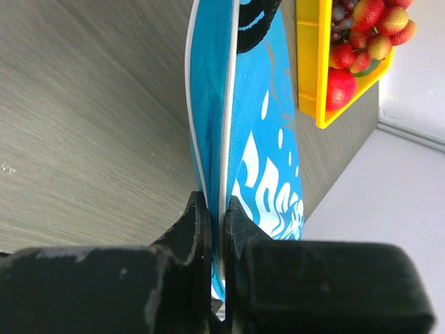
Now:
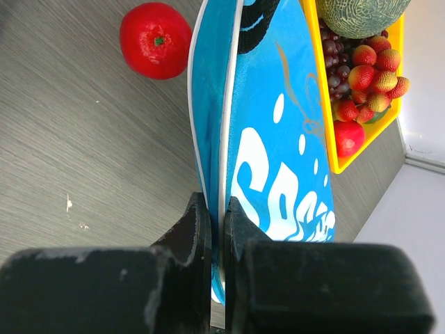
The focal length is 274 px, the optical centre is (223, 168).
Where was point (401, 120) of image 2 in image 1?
[383, 81]
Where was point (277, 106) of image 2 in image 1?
moved
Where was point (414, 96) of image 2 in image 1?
[402, 54]
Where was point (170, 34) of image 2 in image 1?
out of view
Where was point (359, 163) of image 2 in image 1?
[338, 121]
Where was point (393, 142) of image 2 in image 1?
[371, 104]
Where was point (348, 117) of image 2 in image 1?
[343, 63]
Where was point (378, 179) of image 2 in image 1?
[351, 142]
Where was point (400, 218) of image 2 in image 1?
[366, 181]
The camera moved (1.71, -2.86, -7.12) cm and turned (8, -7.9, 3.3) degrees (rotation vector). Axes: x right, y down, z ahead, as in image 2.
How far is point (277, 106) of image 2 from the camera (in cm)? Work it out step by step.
Same point in image 1: it moved, so can't triangulate
Depth ~ 18.6 cm
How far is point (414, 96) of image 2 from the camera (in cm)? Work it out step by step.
Same point in image 1: (402, 54)
Lens distortion: small
With the camera's turn undone = (402, 54) rotated by (-8, 7.9, -3.3) degrees = (443, 76)
Disparity in x = 443 - 414 = 29 px
Pixels from centre = 443 - 223 = 220 px
Depth = (focal length * move right - pixels from centre * move ahead) / disparity = (274 * 1.71 - 220 * (-7.12)) / 29 = (468.54 - (-1566.4)) / 29 = 2034.94 / 29 = 70.2 cm
